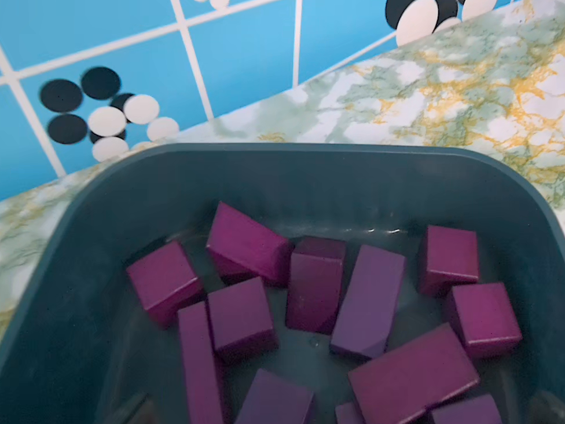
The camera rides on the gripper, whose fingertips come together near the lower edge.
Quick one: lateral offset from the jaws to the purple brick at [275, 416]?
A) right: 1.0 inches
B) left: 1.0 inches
B
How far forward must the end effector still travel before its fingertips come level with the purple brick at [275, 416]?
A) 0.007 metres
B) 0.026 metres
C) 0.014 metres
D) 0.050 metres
D
